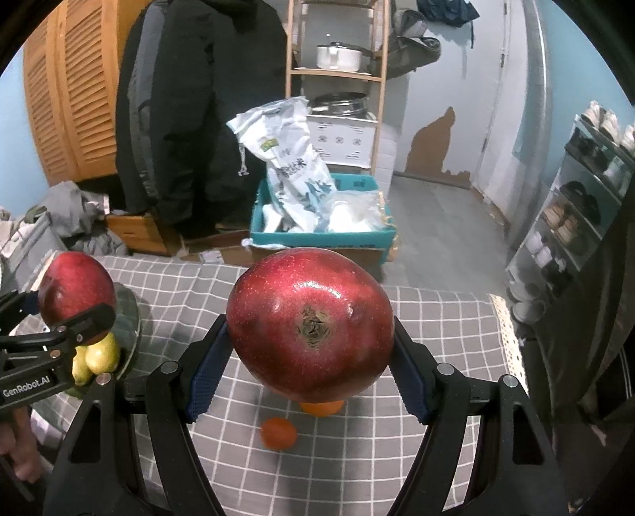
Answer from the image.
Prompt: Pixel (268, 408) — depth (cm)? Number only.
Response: 28.6

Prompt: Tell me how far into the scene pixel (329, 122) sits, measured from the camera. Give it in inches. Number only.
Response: 25.8

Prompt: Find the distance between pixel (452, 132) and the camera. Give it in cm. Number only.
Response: 128.7

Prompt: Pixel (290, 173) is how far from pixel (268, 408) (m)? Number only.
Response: 0.491

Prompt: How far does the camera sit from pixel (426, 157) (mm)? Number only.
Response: 1456

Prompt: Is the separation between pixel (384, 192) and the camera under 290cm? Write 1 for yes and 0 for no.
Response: 1

